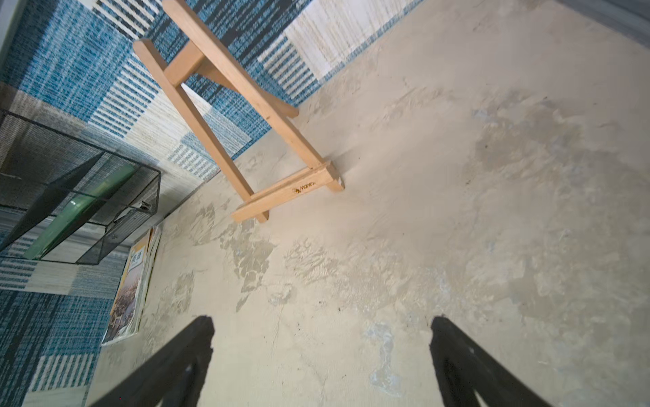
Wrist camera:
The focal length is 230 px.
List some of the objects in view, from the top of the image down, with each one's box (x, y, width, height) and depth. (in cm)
1. wooden easel: [133, 0, 211, 222], 25.7 cm
2. green folder: [24, 164, 112, 96], 45.2 cm
3. magazine: [102, 225, 60, 121], 58.4 cm

